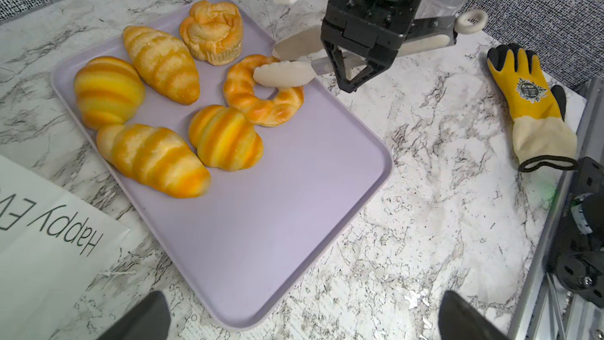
Is the lilac tray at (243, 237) further left than the gripper is? Yes
Which way, and how far, should the hand shift sideways to be centered on the white paper bag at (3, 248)? (Unit: centimeters) Roughly is fine. 18 cm to the left
gripper has to go left to reach the yellow-and-black glove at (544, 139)? No
